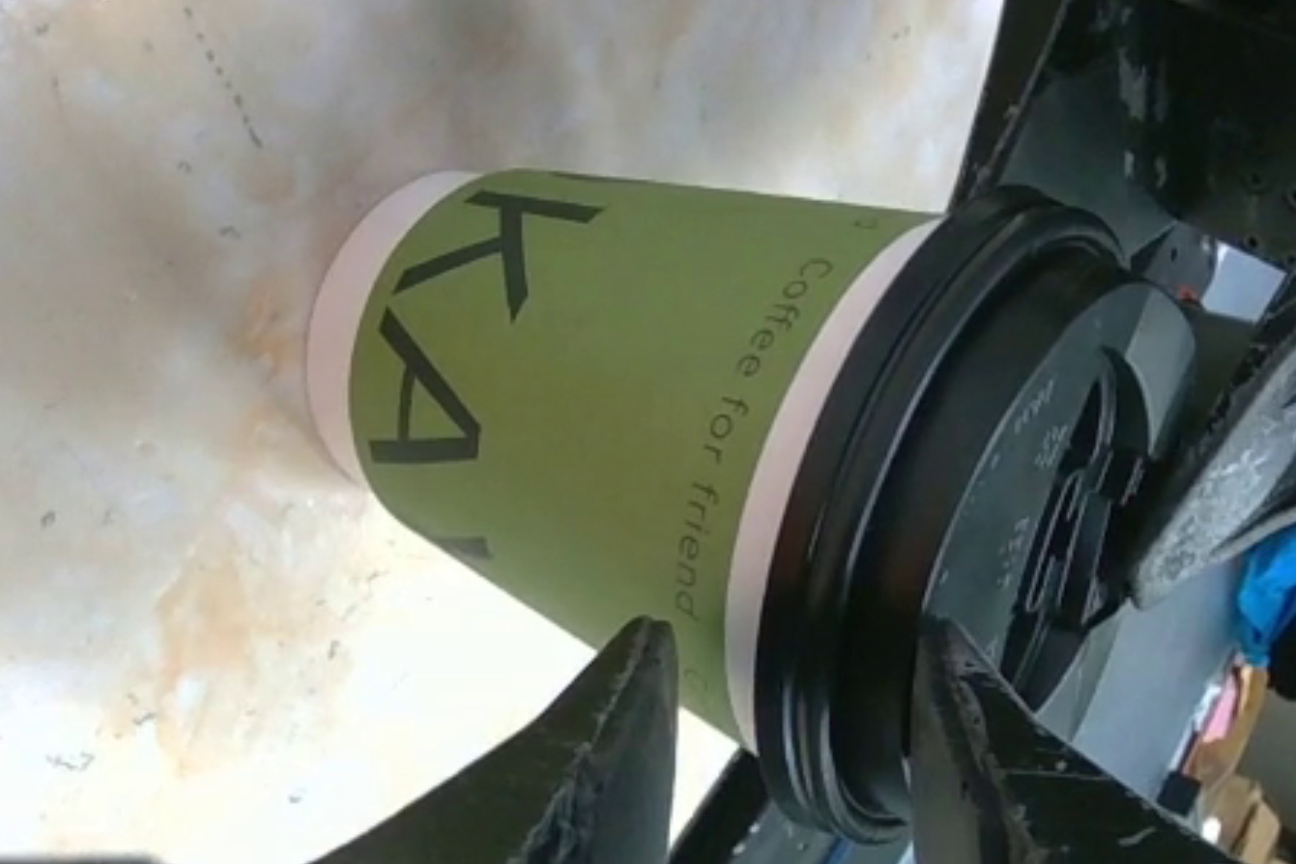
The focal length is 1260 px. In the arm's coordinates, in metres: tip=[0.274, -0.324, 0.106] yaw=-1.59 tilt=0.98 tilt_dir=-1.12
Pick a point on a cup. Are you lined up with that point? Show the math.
Cup: pixel (607, 407)
Going straight down, the gripper lands at: (537, 548)
Offset right in the image ≈ 0.004 m
Offset up in the image ≈ 0.024 m
Image right, in the arm's axes = (cos(yaw), sin(yaw)) = (cos(-1.59), sin(-1.59)) = (-0.019, -1.000)
Image up, in the arm's axes = (-sin(yaw), cos(yaw)) = (1.000, -0.019)
Move = offset right × image right + offset up × image up = 0.004 × (-0.019, -1.000) + 0.024 × (1.000, -0.019) = (0.024, -0.004) m
Goal = tip + move = (0.274, -0.324) + (0.024, -0.004) = (0.298, -0.328) m
Distance to move = √(0.024² + (-0.004)²) = 0.024 m
Lined up (within 0.02 m)? 0.024 ≥ 0.02, so no
